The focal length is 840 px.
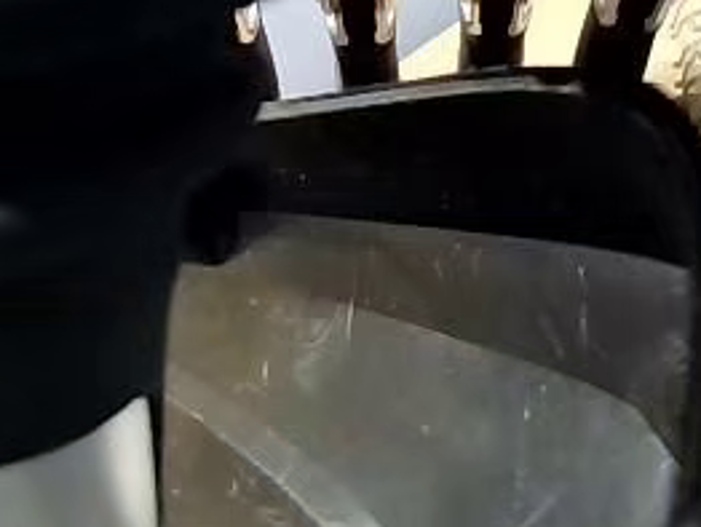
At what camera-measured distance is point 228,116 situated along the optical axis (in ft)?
0.224

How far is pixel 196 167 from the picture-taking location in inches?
2.67

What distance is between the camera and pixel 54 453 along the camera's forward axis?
74mm

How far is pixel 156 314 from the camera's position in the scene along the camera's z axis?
7.4 centimetres

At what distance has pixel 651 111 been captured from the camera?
4.68 inches

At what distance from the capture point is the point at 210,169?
7.0 centimetres

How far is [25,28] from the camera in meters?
0.053

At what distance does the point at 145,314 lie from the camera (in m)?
0.073

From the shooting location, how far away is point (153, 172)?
6.4 cm
